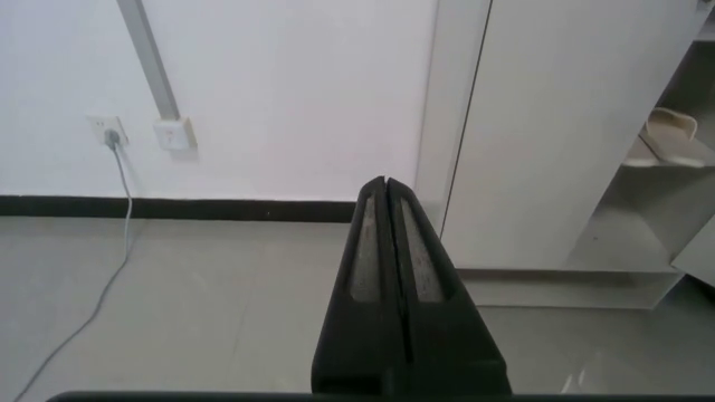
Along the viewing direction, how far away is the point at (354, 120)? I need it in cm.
It's 87.0 centimetres away.
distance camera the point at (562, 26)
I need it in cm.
Depth: 46.0 centimetres.
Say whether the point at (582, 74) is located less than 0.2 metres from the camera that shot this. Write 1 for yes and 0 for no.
0
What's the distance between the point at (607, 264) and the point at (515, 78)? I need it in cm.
It comes to 52.9 centimetres.
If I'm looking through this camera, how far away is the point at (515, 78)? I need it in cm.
Around 50.3 centimetres.
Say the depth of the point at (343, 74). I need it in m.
The point at (343, 74) sits about 0.802 metres away.
